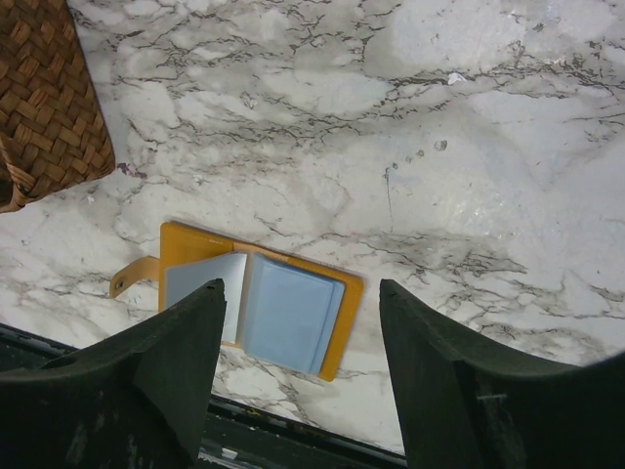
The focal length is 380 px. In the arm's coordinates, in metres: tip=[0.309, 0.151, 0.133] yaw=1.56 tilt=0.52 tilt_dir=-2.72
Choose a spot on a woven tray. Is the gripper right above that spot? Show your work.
Woven tray: at (55, 142)
Spot straight below the gripper: (349, 198)
Gap right in the picture ~ -0.176 m
Gap up in the picture ~ 0.042 m
Picture right, in the arm's axes = (cos(yaw), sin(yaw)) = (cos(1.56), sin(1.56)) = (0.011, 1.000)
Picture up, in the arm's axes = (-sin(yaw), cos(yaw)) = (-1.000, 0.011)
Move = gap right * picture right + gap up * picture up = -0.176 * (0.011, 1.000) + 0.042 * (-1.000, 0.011) = (-0.044, -0.176) m
Target = tip + move = (0.309, 0.151) + (-0.044, -0.176) = (0.265, -0.025) m
Length of the move = sqrt((-0.044)**2 + (-0.176)**2) = 0.181 m
Lined up (within 0.02 m)? 0.181 >= 0.02, so no
